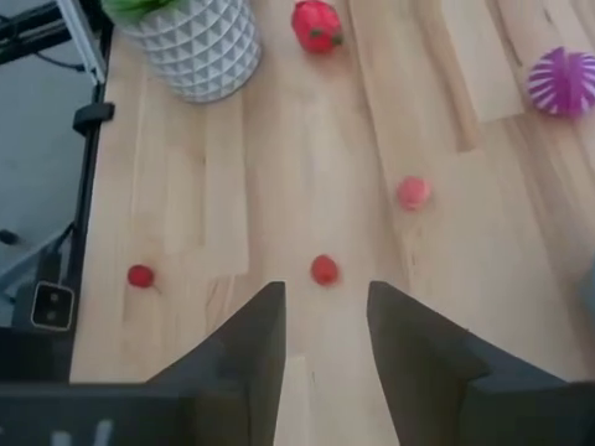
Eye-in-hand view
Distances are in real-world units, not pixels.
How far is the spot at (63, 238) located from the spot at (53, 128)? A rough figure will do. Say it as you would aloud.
one hundred sixty-nine centimetres
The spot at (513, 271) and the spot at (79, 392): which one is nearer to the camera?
the spot at (79, 392)
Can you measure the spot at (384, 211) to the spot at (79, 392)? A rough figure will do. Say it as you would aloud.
thirty-five centimetres
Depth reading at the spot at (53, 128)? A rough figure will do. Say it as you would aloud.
one hundred eighty-three centimetres
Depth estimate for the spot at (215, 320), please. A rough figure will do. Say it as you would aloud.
thirty-seven centimetres
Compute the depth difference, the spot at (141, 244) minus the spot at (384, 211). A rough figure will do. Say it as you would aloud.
six centimetres
